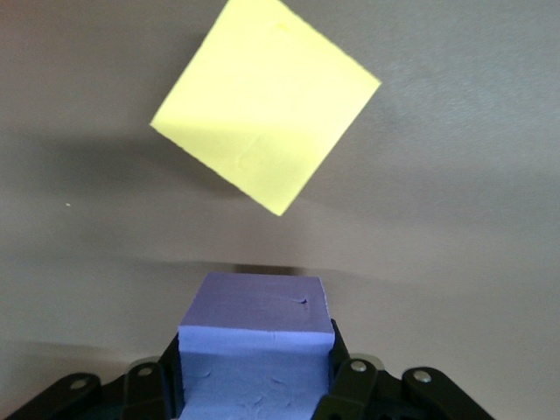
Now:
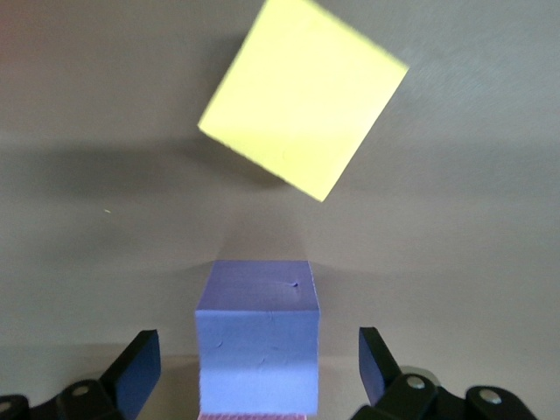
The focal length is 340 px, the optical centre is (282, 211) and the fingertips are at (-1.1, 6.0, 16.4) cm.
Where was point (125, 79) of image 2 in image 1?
[97, 68]
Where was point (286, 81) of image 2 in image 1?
[247, 84]
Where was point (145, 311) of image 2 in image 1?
[115, 316]
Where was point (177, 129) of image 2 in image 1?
[146, 126]
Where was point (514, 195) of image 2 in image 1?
[498, 227]
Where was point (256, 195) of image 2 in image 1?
[228, 202]
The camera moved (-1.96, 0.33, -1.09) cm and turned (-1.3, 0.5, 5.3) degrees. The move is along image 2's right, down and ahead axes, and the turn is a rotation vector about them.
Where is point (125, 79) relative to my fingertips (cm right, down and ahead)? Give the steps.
Match in image 1: (97, 68)
Lens distortion: small
Corrected for the turn = (97, 68) rotated by (1.3, -0.5, -5.3) degrees = (78, 76)
Parallax in x = 78 - 125 = -47 px
Pixels from centre = 78 - 282 = -204 px
Depth = (focal length * move right - pixels from centre * move ahead) / parallax = (340 * (-1.96) - (-204) * (-1.09)) / (-47) = (-666.4 - 222.36) / (-47) = -888.76 / (-47) = 18.9 cm
Right of the camera = (x - centre x) * depth / focal length = (125 - 282) * 18.9 / 340 = -8.7 cm
Down from the camera = (y - centre y) * depth / focal length = (79 - 211) * 18.9 / 340 = -7.3 cm
From the fingertips = (right, down, depth) - fingertips = (-8.7, -7.3, 18.9) - (-1.1, 6.0, 16.4) = (-7.6, -13.3, 2.5) cm
If I closed now, would that point be between the fingertips? no
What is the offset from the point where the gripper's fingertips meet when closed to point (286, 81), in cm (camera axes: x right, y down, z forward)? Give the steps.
Match in image 1: (247, 84)
Lens distortion: small
Corrected for the turn = (247, 84) rotated by (1.3, -0.5, -5.3) degrees = (232, 79)
Parallax in x = 232 - 286 = -54 px
Pixels from centre = 232 - 282 = -50 px
Depth = (focal length * move right - pixels from centre * move ahead) / parallax = (340 * (-1.96) - (-50) * (-1.09)) / (-54) = (-666.4 - 54.5) / (-54) = -720.9 / (-54) = 13.3 cm
Right of the camera = (x - centre x) * depth / focal length = (286 - 282) * 13.3 / 340 = 0.2 cm
Down from the camera = (y - centre y) * depth / focal length = (81 - 211) * 13.3 / 340 = -5.1 cm
From the fingertips = (right, down, depth) - fingertips = (0.2, -5.1, 13.3) - (-1.1, 6.0, 16.4) = (1.3, -11.1, -3.1) cm
If I closed now, would that point be between the fingertips? no
